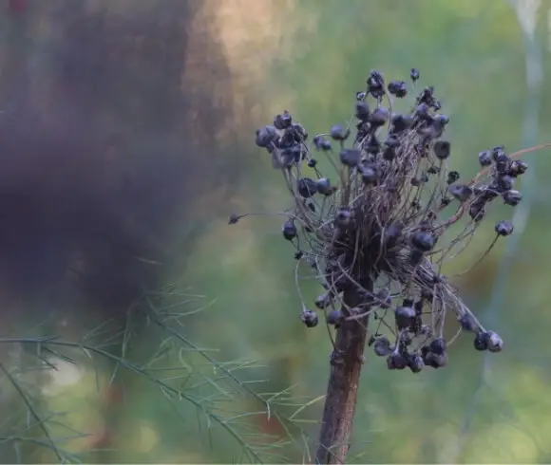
<question>What depth does the camera see the dried plant debris at in millimetres? Tell me briefly.</question>
<answer>Around 237 millimetres.</answer>
<question>What's the minimum gripper opening that fits around the dried plant debris in millimetres? Tell me briefly.</question>
<answer>My estimate is 80 millimetres.</answer>
